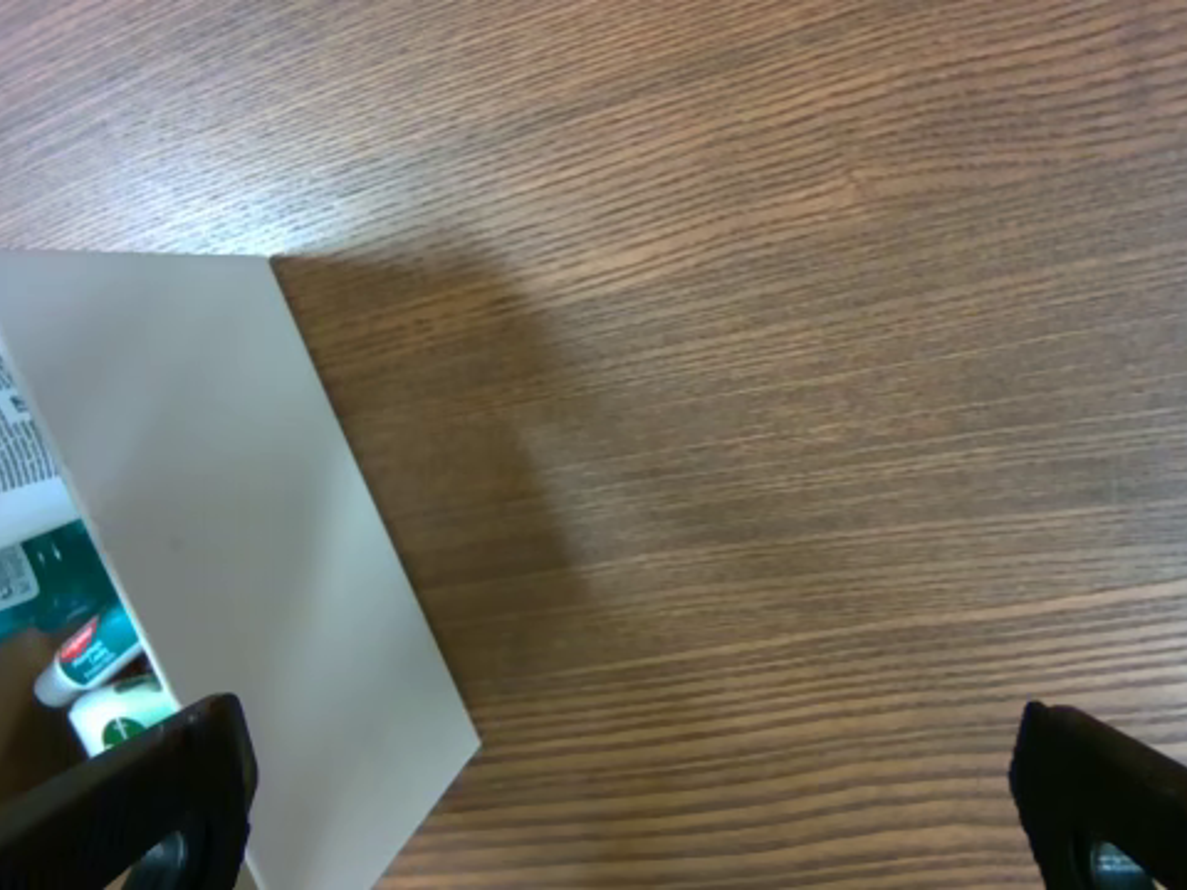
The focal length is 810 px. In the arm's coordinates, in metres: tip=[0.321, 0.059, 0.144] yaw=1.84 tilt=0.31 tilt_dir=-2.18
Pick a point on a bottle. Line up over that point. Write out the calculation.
Bottle: at (35, 584)
Spot straight below the gripper: (756, 462)
Offset right in the image: about -0.231 m
Offset up in the image: about -0.045 m
Image right, in the arm's axes = (cos(yaw), sin(yaw)) = (cos(1.84), sin(1.84)) = (-0.266, 0.964)
Image up, in the arm's axes = (-sin(yaw), cos(yaw)) = (-0.964, -0.266)
Move = offset right * image right + offset up * image up = -0.231 * (-0.266, 0.964) + (-0.045) * (-0.964, -0.266) = (0.105, -0.211) m
Goal = tip + move = (0.321, 0.059) + (0.105, -0.211) = (0.426, -0.152) m
Length of the move = sqrt(0.105^2 + (-0.211)^2) = 0.236 m
Lined up before moving (within 0.02 m)? 0.236 >= 0.02, so no
